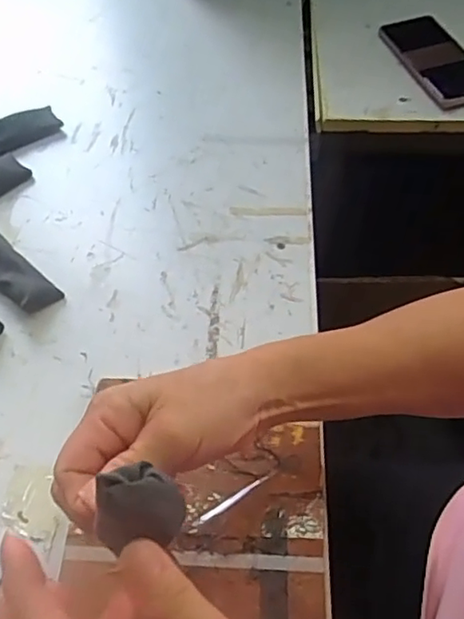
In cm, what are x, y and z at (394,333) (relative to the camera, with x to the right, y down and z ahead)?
(9.5, 1.4, 35.1)

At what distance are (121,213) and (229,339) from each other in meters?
0.185

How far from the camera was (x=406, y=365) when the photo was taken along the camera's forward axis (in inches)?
13.49

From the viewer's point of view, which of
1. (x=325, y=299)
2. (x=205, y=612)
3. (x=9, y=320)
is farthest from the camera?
(x=325, y=299)

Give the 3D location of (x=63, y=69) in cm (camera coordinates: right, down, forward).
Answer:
(-20.5, -29.1, 73.2)

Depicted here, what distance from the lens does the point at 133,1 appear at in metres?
0.834

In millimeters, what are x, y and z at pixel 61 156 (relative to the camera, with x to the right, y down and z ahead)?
(-186, -166, 654)

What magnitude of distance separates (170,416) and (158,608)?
87 mm

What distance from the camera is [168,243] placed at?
0.583m

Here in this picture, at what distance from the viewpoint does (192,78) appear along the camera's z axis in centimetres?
73.6

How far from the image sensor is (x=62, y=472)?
0.280 meters

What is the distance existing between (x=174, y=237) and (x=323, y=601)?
1.133ft

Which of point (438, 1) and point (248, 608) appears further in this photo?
point (438, 1)

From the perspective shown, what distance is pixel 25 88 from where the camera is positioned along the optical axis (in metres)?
0.730

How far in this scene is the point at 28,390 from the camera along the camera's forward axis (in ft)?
1.628

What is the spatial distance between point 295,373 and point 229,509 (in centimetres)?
15.8

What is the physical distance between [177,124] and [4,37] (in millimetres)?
288

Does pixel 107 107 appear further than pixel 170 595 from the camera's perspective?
Yes

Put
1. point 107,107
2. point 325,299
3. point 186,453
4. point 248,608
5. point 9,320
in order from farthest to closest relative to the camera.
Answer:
point 325,299
point 107,107
point 9,320
point 248,608
point 186,453

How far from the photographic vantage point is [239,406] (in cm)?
29.6

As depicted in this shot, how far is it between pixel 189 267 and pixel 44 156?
0.737ft

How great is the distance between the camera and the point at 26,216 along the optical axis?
2.006 ft
